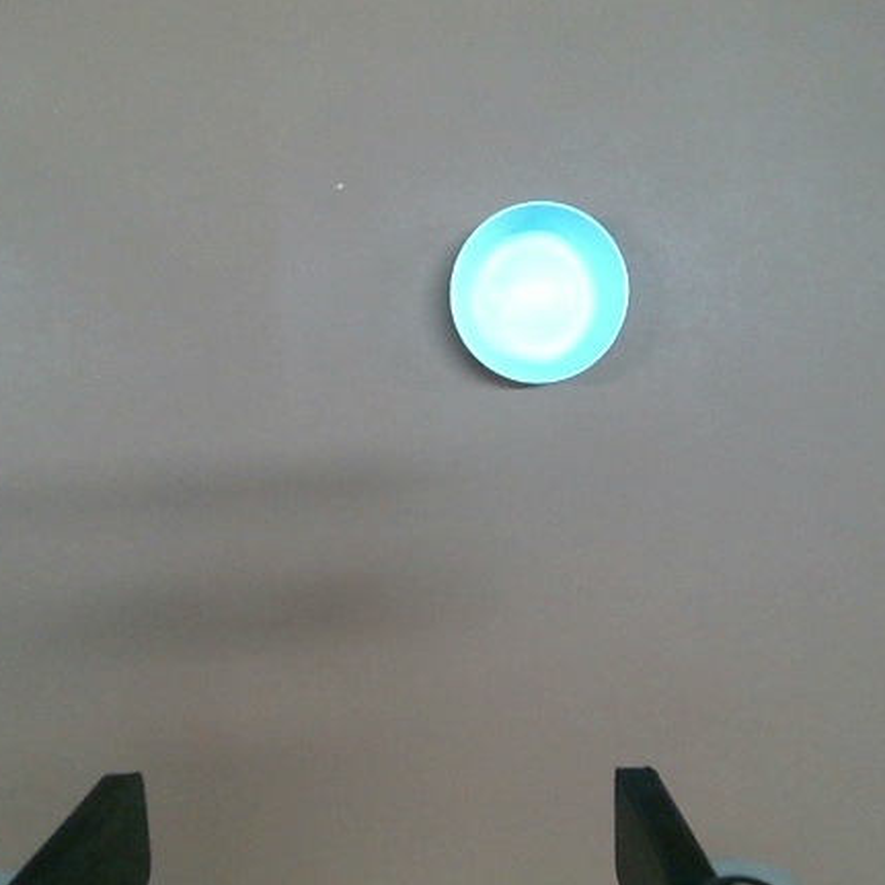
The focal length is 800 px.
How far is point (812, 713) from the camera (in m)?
0.623
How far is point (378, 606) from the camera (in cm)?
61.5
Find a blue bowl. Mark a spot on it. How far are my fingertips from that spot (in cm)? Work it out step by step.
Where the fingertips would meet: pixel (382, 783), depth ≈ 16.4 cm
Blue bowl: pixel (541, 284), depth ≈ 57.0 cm
Ahead = object depth − fingertip depth = 57.0 − 16.4 = 40.6 cm
Right of the fingertips ≈ 8.7 cm
Down from the fingertips ≈ -21.0 cm
Total distance = √(ahead² + right² + down²) = √(40.6² + 8.7² + (-21.0)²) = 46.5 cm
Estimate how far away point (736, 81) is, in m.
0.549
